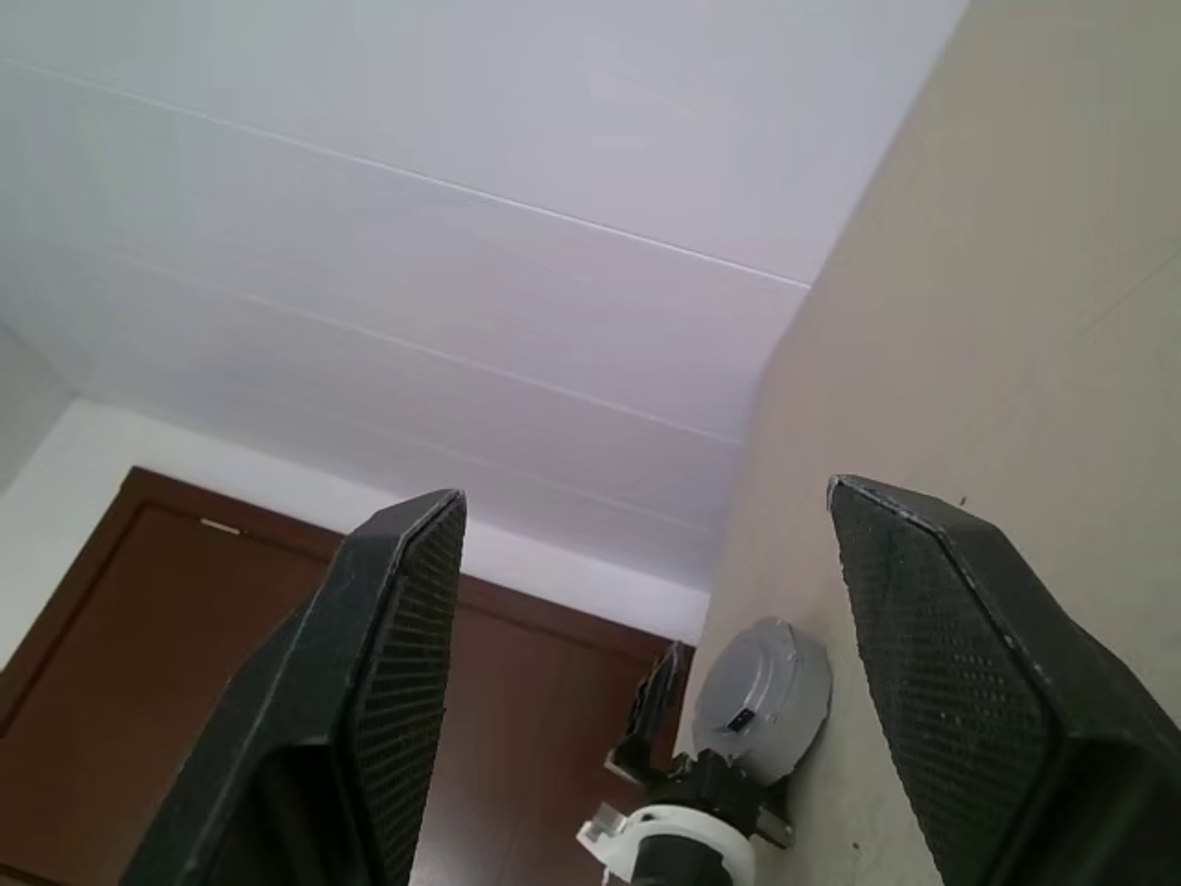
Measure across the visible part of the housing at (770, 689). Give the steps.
Physical span ≈ 7.7 cm
Opposite edges: (732, 760), (802, 632)
Span in pixels = sqrt((802 - 732)^2 + (760 - 632)^2) = 146 px
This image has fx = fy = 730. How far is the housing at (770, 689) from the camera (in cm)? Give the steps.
Depth = focal length * physical span / span in pixels = 730 * 7.7 / 146 = 38.5 cm
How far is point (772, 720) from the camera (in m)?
0.364
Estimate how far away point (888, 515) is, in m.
0.086
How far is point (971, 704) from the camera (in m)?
0.067
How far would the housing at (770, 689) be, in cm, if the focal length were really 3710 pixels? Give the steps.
Depth = focal length * physical span / span in pixels = 3710 * 7.7 / 146 = 195.7 cm
